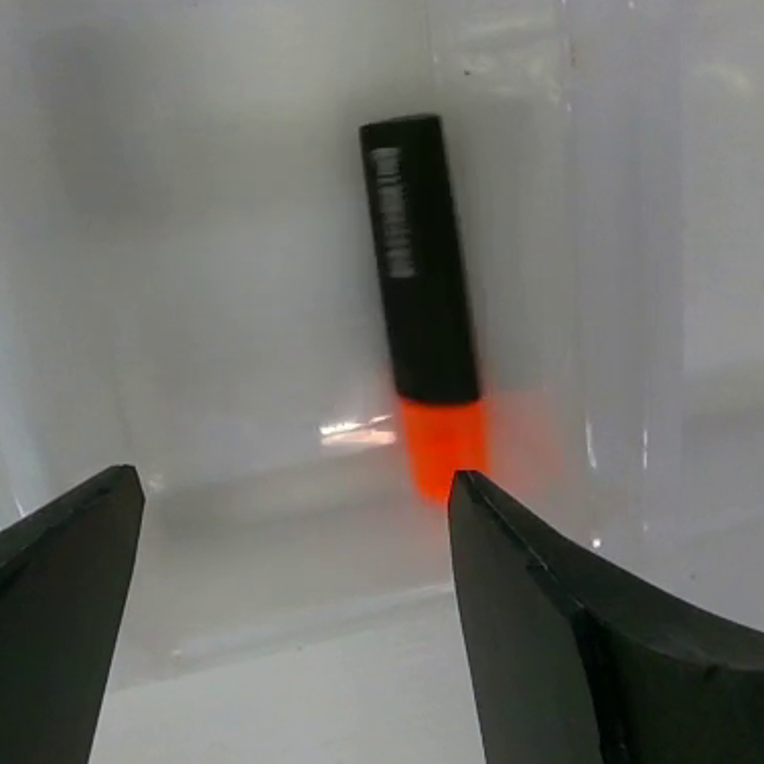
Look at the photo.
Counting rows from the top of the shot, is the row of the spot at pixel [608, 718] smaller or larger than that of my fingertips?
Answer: Larger
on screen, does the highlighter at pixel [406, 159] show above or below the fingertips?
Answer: Above
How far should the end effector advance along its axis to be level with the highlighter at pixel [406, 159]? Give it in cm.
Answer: Around 8.8 cm
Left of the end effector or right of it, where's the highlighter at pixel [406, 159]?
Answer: Right
